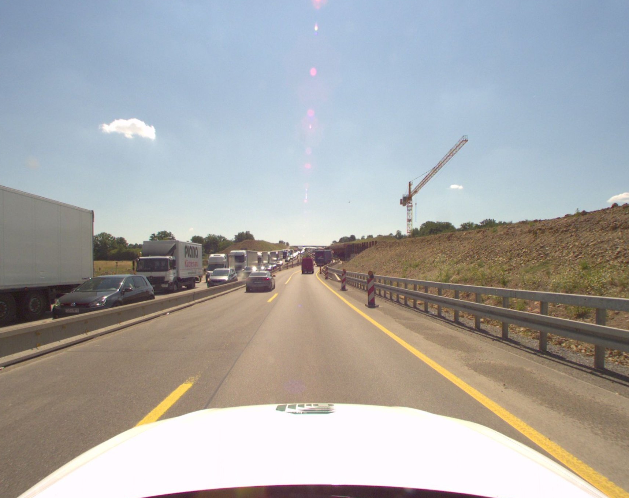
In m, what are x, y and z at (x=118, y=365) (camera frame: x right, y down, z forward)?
(-3.28, 1.92, 5.70)

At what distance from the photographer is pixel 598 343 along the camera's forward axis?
5.48 m

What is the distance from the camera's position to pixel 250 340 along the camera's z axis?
7710 millimetres

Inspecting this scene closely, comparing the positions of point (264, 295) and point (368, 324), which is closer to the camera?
point (368, 324)

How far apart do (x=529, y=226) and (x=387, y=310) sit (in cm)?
1510

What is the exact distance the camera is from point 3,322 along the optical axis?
9.89 m

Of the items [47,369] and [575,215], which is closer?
[47,369]

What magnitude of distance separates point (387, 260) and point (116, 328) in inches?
1559

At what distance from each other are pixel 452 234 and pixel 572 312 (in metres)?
25.5

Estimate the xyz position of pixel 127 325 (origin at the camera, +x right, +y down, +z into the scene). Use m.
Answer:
(-5.21, 2.11, 9.55)

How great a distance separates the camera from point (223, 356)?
20.6 feet

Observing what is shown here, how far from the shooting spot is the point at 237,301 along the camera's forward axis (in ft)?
57.6

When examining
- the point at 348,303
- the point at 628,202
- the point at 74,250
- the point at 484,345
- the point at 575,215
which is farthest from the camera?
the point at 575,215

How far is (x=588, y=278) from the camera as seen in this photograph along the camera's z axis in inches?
514

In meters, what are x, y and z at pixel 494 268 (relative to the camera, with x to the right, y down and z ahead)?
(9.69, 1.08, 19.55)

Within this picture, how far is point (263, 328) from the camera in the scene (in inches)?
371

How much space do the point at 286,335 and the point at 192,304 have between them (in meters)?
8.70

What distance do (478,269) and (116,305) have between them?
19442 millimetres

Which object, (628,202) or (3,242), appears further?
(628,202)

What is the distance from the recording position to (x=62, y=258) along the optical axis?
12301 millimetres

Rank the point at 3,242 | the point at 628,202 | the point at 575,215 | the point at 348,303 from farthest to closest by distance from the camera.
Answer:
1. the point at 575,215
2. the point at 628,202
3. the point at 348,303
4. the point at 3,242

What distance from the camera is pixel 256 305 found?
50.4 ft

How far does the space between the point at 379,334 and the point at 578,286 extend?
25.0ft
